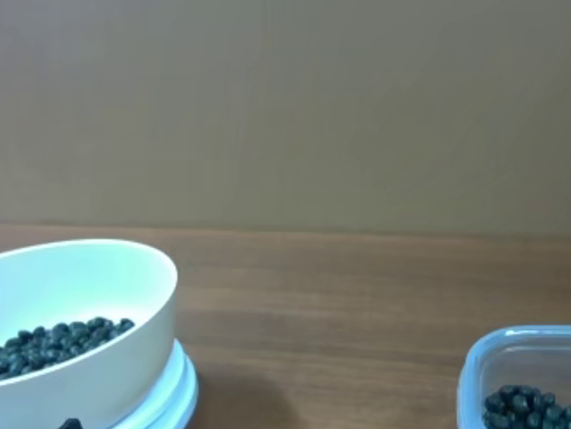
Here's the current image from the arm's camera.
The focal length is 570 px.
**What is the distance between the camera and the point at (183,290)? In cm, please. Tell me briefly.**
55.7 cm from the camera.

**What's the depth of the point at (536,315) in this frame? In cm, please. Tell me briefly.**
44.8 cm or so.

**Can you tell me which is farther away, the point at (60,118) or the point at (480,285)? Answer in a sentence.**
That's the point at (60,118).

